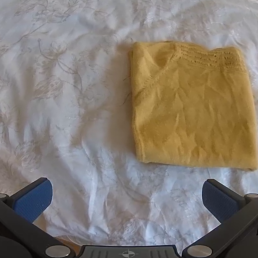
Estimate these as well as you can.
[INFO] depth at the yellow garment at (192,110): 35.6 cm.
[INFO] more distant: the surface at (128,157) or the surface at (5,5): The surface at (5,5).
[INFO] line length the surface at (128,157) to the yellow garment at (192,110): 12.0 cm.
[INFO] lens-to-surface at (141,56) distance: 40.2 cm.
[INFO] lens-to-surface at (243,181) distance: 32.8 cm.
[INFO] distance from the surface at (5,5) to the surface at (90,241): 62.3 cm.
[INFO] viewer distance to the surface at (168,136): 34.0 cm.
